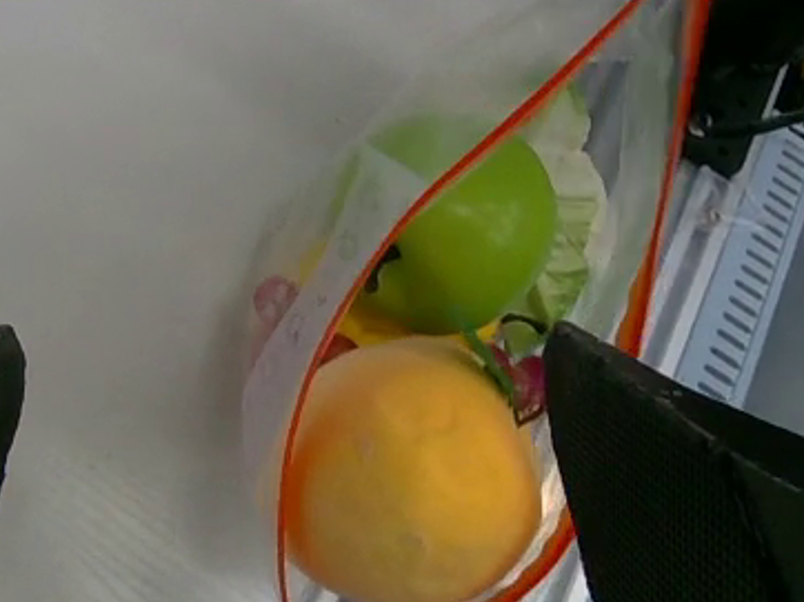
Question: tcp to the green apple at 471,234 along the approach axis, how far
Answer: Around 10.7 centimetres.

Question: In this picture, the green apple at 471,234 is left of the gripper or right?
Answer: Right.

